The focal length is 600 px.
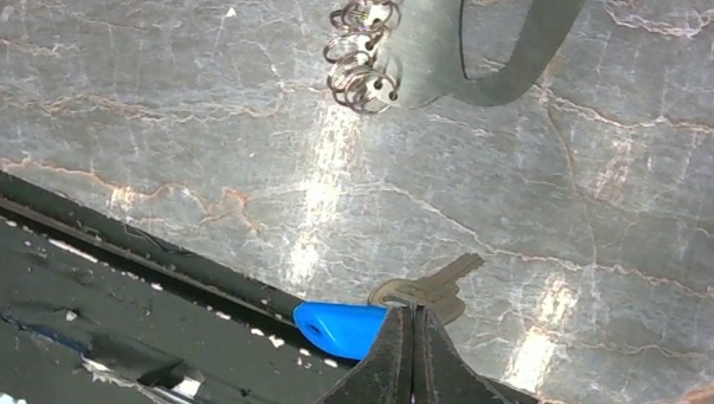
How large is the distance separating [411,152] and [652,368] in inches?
6.00

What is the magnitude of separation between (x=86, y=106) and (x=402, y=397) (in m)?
0.296

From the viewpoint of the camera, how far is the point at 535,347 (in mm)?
279

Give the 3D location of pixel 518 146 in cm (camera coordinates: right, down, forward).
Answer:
(7.3, -2.5, 26.5)

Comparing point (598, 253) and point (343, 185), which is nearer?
point (598, 253)

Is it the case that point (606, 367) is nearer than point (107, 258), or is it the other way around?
point (606, 367)

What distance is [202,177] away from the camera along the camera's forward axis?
12.58 inches

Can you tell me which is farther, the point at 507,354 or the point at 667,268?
the point at 507,354

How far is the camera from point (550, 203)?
265mm

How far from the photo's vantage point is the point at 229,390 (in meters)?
0.339

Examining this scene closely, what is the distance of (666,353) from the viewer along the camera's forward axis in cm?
25.9

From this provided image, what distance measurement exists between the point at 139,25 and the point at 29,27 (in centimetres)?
6.5

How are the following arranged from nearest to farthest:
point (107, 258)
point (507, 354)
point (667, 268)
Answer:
point (667, 268)
point (507, 354)
point (107, 258)

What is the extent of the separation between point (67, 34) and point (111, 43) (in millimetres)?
26

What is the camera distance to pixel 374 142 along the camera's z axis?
0.939 ft

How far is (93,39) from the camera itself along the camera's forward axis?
0.323m

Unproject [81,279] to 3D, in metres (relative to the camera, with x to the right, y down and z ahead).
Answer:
(-0.156, 0.045, 0.357)

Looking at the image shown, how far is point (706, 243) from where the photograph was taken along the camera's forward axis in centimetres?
24.6

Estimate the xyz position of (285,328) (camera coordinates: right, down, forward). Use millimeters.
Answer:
(-38, 68, 324)

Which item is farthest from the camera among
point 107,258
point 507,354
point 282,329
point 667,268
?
point 107,258

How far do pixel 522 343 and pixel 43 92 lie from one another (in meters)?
0.282

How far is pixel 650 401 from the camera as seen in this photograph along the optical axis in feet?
0.872

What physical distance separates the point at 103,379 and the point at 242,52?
0.688 feet
